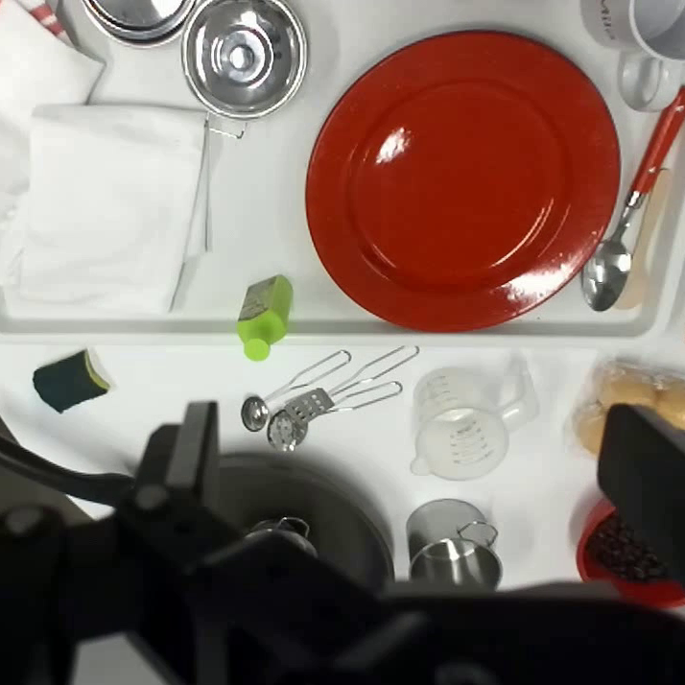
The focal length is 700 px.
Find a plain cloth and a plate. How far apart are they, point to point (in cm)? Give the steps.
Plain cloth: pixel (109, 205), depth ≈ 60.6 cm
Plate: pixel (463, 183), depth ≈ 59.6 cm
Gap across the image ≈ 30.2 cm
Depth gap = 60.6 − 59.6 = 1.0 cm
Total distance = √(gap across the image² + depth gap²) = √(30.2² + 1.0²) = 30.2 cm
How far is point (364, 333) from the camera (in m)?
0.670
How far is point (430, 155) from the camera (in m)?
0.587
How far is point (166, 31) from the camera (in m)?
0.540
